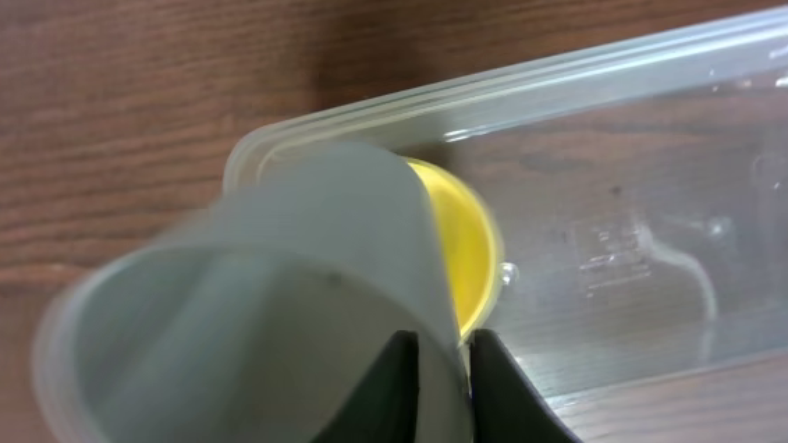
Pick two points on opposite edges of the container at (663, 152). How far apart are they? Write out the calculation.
True span: about 18.7 cm
Edges: (542, 60), (618, 383)
Span in pixels = sqrt((618 - 542)^2 + (383 - 60)^2) = 332 px
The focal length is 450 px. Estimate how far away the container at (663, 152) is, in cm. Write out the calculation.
Distance = focal length * true span / span in pixels = 450 * 18.7 / 332 = 25.3 cm
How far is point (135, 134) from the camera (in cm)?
24.8
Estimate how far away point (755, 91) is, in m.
0.247
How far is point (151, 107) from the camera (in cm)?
24.8
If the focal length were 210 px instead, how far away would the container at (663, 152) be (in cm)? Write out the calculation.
Distance = focal length * true span / span in pixels = 210 * 18.7 / 332 = 11.8 cm
